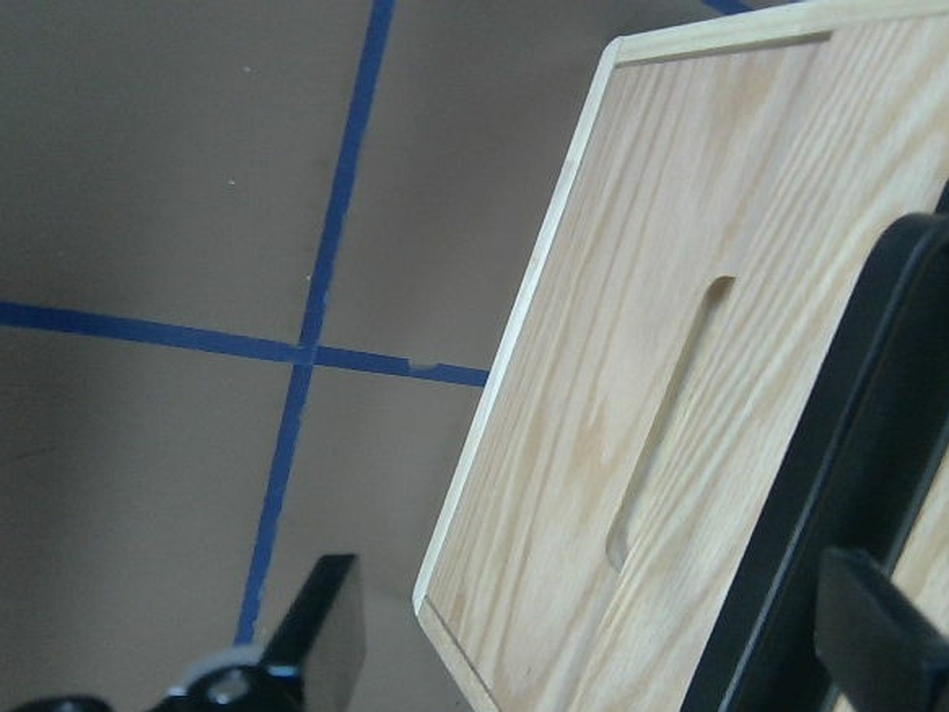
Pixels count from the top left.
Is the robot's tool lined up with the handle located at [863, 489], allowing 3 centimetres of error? No.
